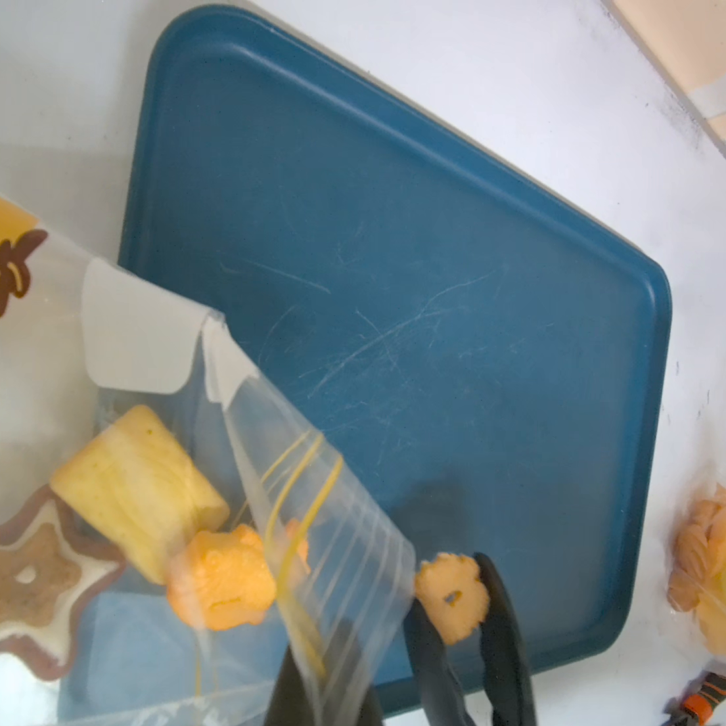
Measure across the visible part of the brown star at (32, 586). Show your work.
Actual size ~ 5.4 cm
Opposite edges: (5, 524), (68, 669)
Size in the image = sqrt((68 - 5)**2 + (669 - 524)**2) = 158 px
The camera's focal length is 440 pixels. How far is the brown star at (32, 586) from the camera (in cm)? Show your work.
Depth = focal length * actual size / size in the image = 440 * 5.4 / 158 = 15.0 cm
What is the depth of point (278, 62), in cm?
17.3
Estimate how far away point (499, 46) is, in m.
0.24
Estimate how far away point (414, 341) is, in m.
0.22
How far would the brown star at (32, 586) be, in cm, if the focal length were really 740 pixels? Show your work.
Depth = focal length * actual size / size in the image = 740 * 5.4 / 158 = 25.3 cm
